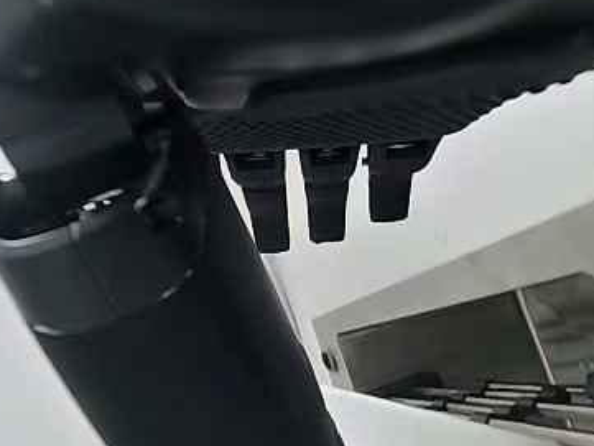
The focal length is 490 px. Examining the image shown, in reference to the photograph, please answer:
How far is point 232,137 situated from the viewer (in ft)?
0.259

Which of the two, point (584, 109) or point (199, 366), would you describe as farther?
point (584, 109)

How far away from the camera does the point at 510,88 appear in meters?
0.065

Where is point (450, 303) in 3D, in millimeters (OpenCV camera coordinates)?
(73, 39, 240)

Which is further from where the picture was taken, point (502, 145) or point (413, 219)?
point (413, 219)

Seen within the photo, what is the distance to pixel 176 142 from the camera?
6.5 cm

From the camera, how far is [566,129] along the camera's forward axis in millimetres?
160

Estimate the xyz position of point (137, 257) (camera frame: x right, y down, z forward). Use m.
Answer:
(-0.020, 0.004, 0.060)

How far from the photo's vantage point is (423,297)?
0.875 feet

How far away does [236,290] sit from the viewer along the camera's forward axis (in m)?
0.068

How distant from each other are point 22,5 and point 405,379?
0.427m

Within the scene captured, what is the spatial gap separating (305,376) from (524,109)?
0.443 ft

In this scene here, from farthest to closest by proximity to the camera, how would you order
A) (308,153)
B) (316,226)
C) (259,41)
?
(316,226)
(308,153)
(259,41)

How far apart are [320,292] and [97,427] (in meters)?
0.398

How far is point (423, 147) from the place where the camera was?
0.125 m

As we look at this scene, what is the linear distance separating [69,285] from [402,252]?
0.240 meters

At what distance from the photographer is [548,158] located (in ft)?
0.553

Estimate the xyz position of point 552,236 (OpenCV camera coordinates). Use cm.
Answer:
(8.5, 0.5, 17.4)

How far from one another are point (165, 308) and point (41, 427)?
0.553 m

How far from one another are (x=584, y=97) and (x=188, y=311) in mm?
137

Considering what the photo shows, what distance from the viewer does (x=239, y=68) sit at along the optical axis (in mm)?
58

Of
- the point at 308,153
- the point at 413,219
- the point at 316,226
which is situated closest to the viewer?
the point at 308,153

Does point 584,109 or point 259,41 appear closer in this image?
point 259,41
